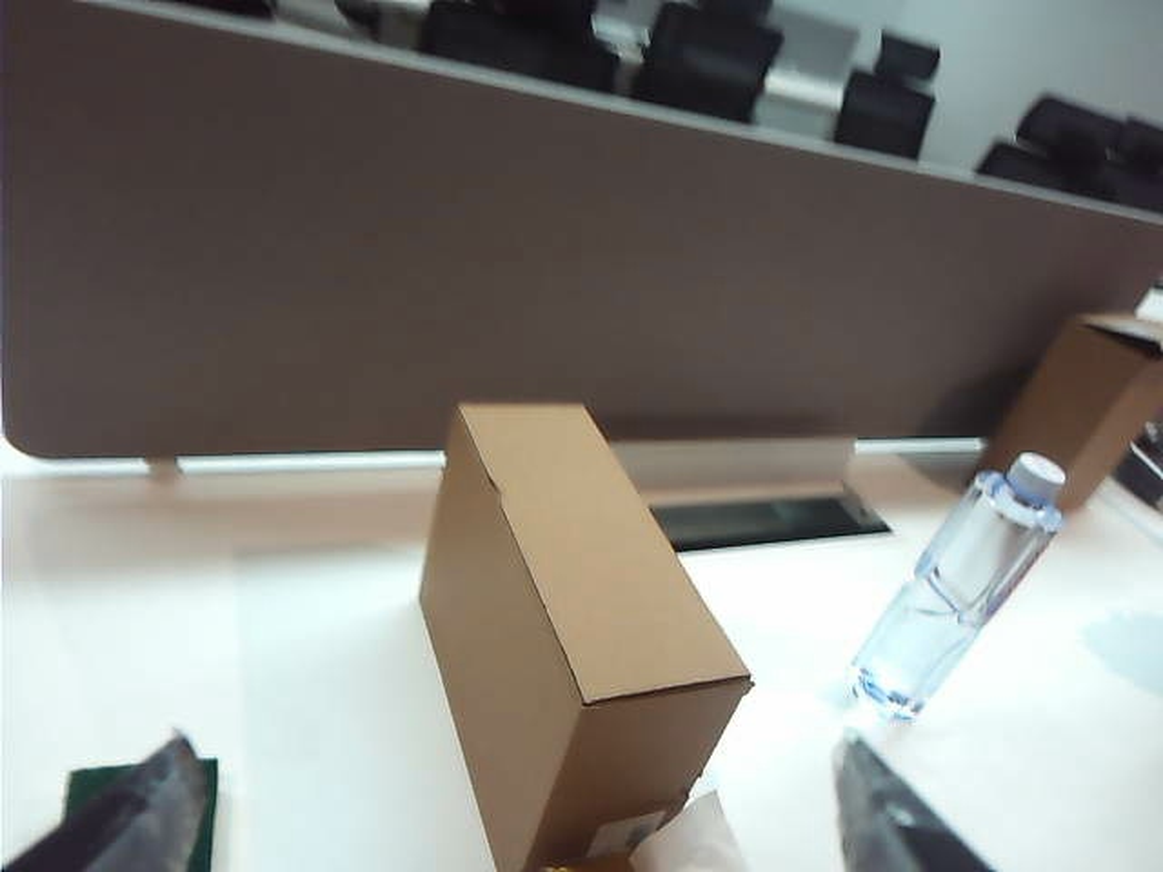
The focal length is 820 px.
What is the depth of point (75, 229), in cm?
51.0
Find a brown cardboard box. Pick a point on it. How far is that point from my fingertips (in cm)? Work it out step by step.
Where the fingertips would meet: pixel (516, 768), depth ≈ 9.5 cm
Brown cardboard box: pixel (562, 636), depth ≈ 38.7 cm
Ahead = object depth - fingertip depth = 38.7 - 9.5 = 29.2 cm
Right of the fingertips ≈ -0.7 cm
Down from the fingertips ≈ 5.5 cm
Straight-line distance = √(ahead² + right² + down²) = √(29.2² + (-0.7)² + 5.5²) = 29.7 cm
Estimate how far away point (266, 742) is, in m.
0.49
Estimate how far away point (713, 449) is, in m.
0.84
